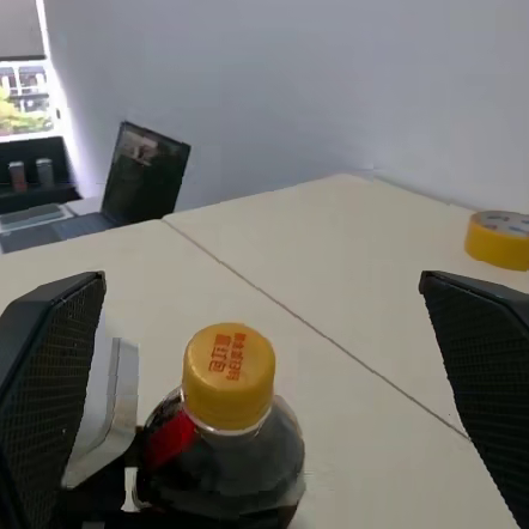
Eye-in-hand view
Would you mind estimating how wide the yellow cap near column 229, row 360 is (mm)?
28 millimeters
